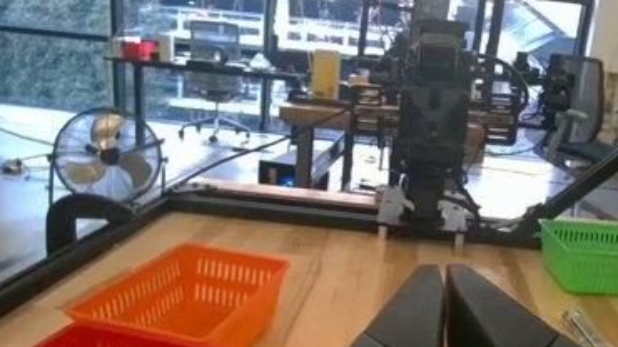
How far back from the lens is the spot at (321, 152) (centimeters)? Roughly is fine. 259 cm, roughly.
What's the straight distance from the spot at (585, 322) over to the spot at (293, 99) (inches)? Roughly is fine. Straight line: 70 in.
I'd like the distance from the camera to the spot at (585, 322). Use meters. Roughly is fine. It's 0.50 m away.
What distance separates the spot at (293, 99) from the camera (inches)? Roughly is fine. The depth is 87 in.
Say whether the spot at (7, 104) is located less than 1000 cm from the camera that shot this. Yes.
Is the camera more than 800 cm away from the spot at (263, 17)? No.
